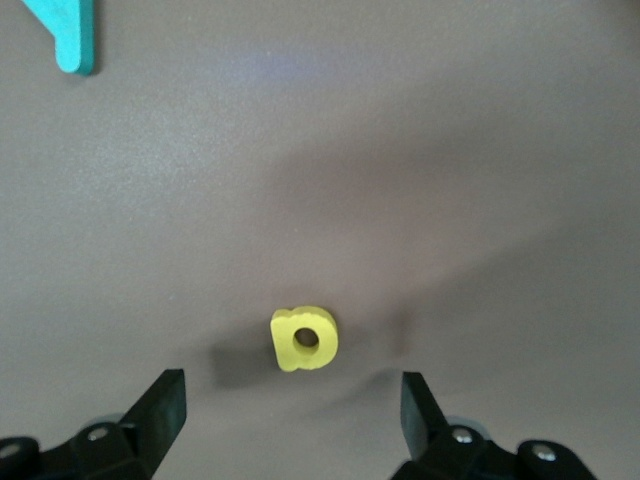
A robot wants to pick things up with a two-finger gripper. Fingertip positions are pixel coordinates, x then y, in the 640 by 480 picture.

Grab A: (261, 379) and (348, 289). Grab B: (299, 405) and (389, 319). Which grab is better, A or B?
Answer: A

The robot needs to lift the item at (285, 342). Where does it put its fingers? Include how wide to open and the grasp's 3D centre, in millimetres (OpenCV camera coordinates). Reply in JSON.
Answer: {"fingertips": [[249, 338], [365, 332]], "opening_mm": 47, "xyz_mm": [-6, 38, 154]}

